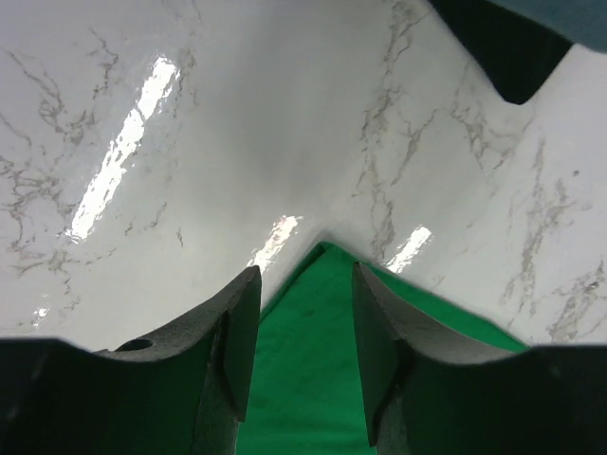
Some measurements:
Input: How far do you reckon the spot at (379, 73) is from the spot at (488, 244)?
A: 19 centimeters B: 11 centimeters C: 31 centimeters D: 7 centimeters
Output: B
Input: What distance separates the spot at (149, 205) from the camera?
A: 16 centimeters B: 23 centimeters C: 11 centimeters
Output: A
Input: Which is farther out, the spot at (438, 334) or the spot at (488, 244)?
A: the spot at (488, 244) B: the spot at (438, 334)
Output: A
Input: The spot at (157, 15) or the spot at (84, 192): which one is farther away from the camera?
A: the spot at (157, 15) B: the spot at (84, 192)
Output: B
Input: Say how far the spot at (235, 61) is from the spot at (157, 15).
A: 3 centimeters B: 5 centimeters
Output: A
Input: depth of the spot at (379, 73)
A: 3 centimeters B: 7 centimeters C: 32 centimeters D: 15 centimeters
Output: D
